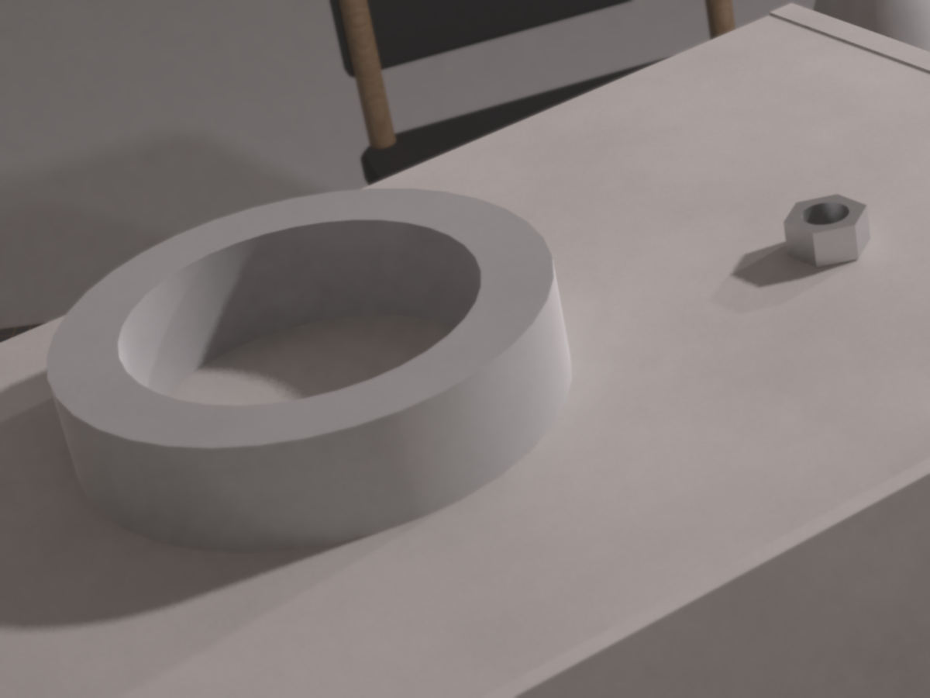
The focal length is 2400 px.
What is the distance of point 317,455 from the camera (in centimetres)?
44.7

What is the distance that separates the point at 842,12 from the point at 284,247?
1.808 ft

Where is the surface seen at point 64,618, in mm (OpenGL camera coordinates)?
(-75, -51, -451)

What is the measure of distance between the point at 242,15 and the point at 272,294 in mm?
3726

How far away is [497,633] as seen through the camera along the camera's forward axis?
42.3 cm

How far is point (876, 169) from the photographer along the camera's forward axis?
553mm

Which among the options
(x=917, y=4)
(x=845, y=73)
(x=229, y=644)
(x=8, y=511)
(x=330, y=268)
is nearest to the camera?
(x=229, y=644)

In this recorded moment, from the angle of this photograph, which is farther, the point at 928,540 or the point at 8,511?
the point at 8,511

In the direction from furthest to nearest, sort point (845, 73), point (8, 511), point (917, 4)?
point (917, 4), point (845, 73), point (8, 511)

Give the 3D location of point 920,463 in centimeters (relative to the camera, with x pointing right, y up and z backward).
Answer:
(8.5, -2.1, -44.6)

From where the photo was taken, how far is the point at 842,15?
1.025 m

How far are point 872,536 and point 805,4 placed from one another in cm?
343.5

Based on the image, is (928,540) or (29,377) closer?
(928,540)

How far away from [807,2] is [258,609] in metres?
3.456

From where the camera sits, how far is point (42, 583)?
18.22 inches

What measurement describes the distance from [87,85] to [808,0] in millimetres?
1209

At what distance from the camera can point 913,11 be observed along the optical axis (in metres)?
1.019

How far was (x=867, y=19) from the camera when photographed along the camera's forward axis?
3.345 ft

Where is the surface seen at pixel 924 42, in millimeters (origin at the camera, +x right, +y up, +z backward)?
(196, 131, -1024)

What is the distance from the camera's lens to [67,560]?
1.537 feet

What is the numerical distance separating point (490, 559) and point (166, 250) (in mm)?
124

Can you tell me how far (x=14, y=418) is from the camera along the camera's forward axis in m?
0.522

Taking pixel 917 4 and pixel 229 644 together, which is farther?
pixel 917 4
